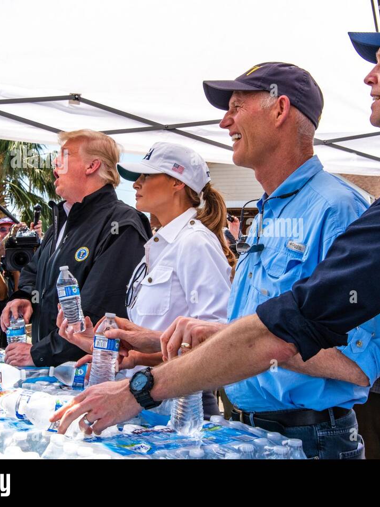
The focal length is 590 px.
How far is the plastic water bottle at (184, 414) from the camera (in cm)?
201.2
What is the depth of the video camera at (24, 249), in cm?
464.8
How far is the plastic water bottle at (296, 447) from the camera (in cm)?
188.2
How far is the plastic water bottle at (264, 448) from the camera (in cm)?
180.2
